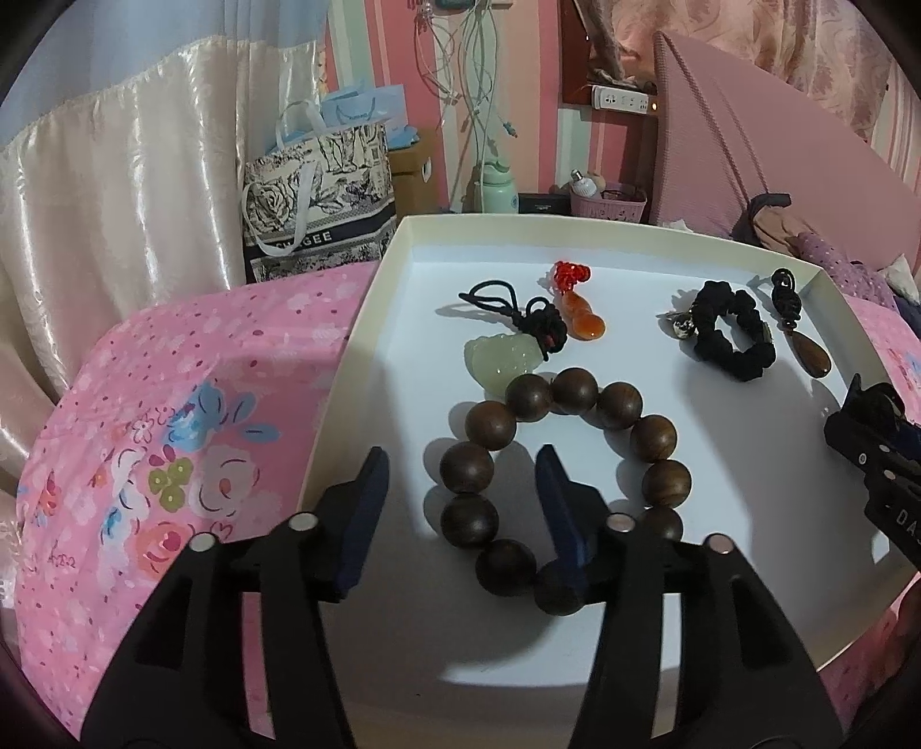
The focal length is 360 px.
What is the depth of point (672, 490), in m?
0.104
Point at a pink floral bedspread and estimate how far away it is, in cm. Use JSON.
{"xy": [187, 422], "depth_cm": 13.1}
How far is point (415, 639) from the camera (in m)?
0.093
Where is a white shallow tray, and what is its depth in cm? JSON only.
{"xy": [436, 661], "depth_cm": 8.7}
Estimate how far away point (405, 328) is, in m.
0.181
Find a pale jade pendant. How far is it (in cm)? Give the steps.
Location: (497, 360)
Edges: (474, 378), (527, 334)
Span in pixels = √((527 - 474)² + (378 - 334)²) = 69 px
Physical span ≈ 3.1 cm
Depth = focal length · physical span / span in pixels = 360 · 3.1 / 69 = 16.2 cm
